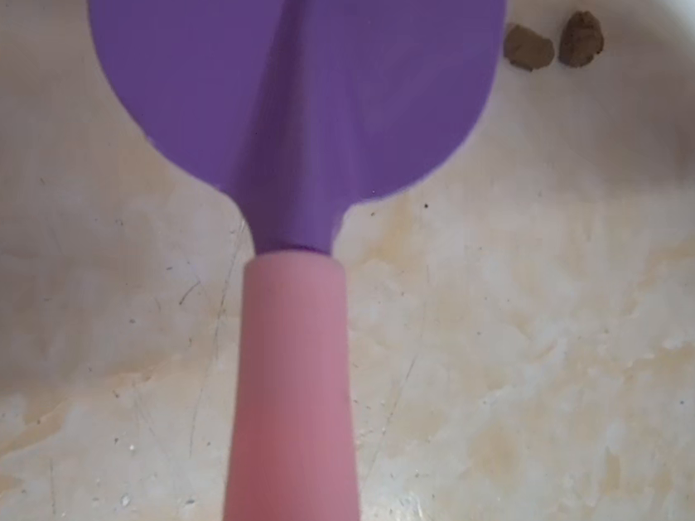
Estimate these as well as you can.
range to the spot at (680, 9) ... 99 mm
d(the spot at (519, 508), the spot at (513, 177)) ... 143 mm
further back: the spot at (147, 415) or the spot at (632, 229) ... the spot at (632, 229)
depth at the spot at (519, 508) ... 261 mm
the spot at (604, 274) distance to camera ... 295 mm
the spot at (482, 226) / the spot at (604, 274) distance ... 77 mm
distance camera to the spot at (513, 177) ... 272 mm
